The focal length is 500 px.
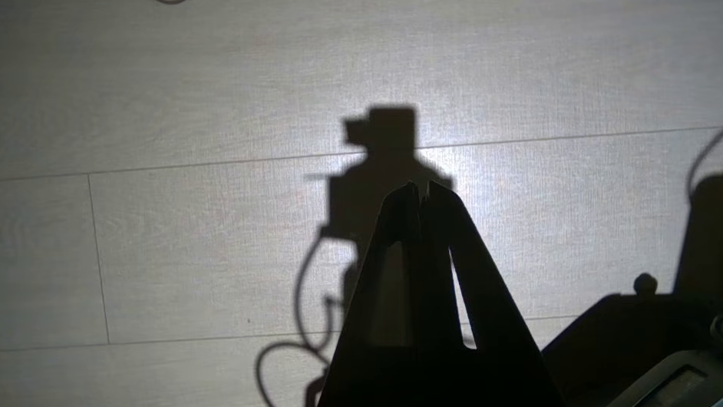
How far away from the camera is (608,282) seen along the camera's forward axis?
0.539 m

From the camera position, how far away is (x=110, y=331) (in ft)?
1.907

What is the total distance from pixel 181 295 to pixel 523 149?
0.414 meters

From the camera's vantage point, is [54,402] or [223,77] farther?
[54,402]

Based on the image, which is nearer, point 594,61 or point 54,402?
point 594,61

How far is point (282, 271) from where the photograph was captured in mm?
561

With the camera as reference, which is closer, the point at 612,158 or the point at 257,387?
the point at 612,158

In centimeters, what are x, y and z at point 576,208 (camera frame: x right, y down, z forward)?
(23.3, 0.5, 53.7)

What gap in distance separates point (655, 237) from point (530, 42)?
9.90 inches

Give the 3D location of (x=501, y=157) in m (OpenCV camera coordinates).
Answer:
(0.152, -0.051, 0.539)

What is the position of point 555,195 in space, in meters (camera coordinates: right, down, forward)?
(0.211, -0.009, 0.538)

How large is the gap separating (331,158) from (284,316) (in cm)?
18.5

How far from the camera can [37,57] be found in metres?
0.567

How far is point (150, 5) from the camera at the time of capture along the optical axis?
0.554 m

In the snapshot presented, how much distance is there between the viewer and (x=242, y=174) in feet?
1.829

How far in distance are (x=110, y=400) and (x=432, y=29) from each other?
56.1 cm

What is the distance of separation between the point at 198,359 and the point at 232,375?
0.141 feet

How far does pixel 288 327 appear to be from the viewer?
0.564 metres

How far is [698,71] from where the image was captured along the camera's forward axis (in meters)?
0.521

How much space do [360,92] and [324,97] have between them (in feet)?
0.130

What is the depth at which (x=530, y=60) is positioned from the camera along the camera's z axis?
0.531m
